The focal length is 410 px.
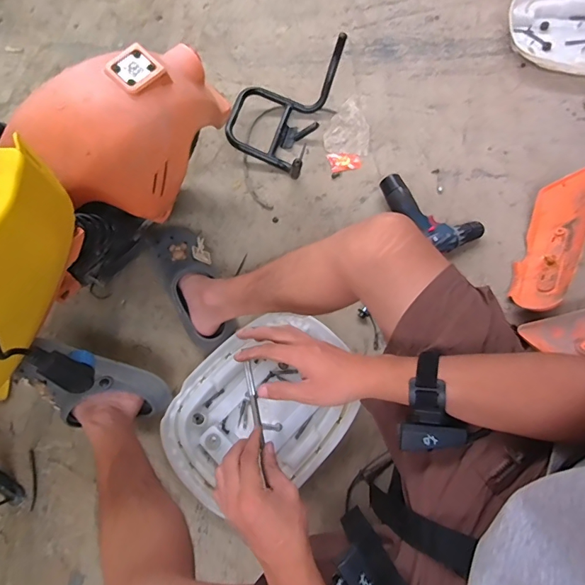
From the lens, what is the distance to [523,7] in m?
1.044

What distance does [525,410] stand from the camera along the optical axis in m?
0.387

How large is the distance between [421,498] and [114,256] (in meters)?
0.557

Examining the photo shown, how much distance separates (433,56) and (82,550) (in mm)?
1290

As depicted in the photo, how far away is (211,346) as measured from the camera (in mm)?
777

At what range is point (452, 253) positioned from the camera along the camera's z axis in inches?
34.04

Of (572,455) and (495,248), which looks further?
(495,248)

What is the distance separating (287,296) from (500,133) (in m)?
0.699

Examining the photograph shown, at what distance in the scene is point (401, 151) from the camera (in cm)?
94.4

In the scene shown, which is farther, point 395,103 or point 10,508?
point 395,103

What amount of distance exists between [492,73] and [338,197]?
0.523 m

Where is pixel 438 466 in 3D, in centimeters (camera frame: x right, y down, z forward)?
(15.8, 18.9, 44.6)

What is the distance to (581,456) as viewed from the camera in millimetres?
396

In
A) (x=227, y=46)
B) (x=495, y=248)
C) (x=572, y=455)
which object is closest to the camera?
(x=572, y=455)

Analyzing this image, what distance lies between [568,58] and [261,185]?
812 mm

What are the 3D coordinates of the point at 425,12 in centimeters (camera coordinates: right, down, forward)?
(35.1, -74.1, 108.8)

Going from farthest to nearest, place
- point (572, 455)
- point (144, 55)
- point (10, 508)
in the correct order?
1. point (10, 508)
2. point (144, 55)
3. point (572, 455)

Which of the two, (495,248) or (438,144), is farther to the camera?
(438,144)

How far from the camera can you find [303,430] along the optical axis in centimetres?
74.1

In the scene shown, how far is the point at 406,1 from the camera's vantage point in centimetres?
110.0

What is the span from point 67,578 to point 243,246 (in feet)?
2.134

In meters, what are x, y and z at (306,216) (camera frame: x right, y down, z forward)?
(0.030, -0.166, 0.895)

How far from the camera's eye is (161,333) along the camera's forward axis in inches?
32.05
